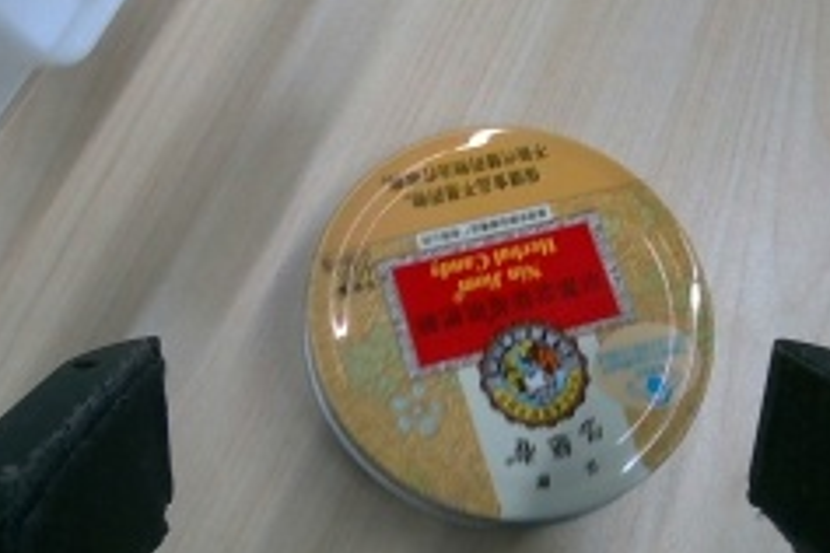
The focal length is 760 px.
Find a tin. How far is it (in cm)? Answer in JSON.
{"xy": [509, 320], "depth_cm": 12.7}
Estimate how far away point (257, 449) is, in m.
0.14
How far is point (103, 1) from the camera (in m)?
0.10
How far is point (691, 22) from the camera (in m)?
0.18
